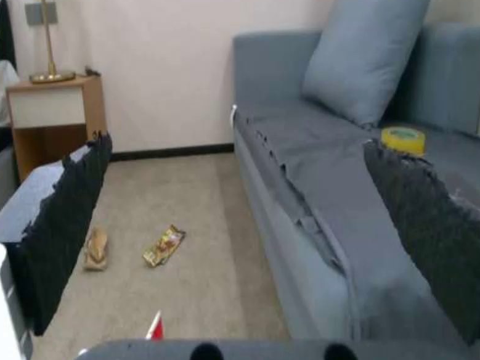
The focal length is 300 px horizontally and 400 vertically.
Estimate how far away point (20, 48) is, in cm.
179.6
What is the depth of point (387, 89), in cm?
113.8
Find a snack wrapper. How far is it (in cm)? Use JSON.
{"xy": [158, 254], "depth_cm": 112.4}
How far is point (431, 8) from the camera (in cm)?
128.4
